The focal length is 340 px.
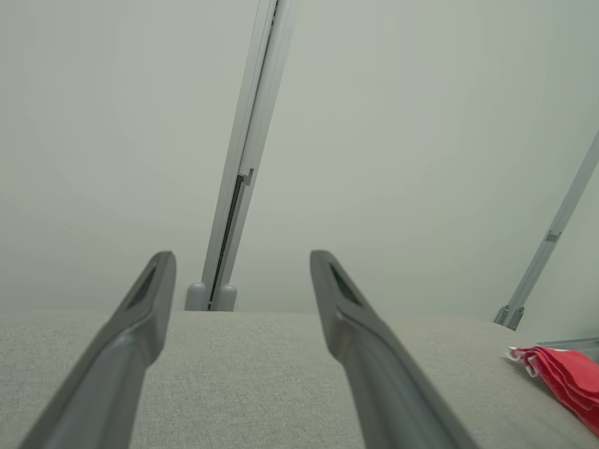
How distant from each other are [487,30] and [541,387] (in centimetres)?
71.2

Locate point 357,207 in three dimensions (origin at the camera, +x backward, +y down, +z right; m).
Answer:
(-0.805, -0.041, 0.131)

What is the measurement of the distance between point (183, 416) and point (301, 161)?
0.549 m

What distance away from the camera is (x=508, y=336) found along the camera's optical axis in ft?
1.975

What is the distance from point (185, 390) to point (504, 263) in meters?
1.109

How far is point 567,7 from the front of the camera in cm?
85.8

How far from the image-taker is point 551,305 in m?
1.288

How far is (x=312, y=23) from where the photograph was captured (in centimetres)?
61.8

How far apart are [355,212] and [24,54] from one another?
0.678 metres

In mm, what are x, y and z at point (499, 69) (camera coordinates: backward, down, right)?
(-836, -354, 451)

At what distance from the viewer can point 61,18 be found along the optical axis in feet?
1.479

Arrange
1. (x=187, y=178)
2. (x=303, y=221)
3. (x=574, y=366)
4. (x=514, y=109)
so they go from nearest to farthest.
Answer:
(x=574, y=366) → (x=187, y=178) → (x=303, y=221) → (x=514, y=109)

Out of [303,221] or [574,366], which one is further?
[303,221]

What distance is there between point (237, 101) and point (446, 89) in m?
0.471

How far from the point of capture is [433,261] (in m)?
0.977

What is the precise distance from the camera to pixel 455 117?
830mm

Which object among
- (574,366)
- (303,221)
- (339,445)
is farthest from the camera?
(303,221)

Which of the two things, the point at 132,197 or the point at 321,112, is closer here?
the point at 132,197

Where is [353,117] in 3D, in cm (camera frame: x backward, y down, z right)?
(-72.1, -22.0, 10.8)

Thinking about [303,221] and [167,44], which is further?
[303,221]

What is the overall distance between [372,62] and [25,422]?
746mm

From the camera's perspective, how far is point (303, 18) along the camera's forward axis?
60.9cm

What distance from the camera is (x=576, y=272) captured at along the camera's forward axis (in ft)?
4.188
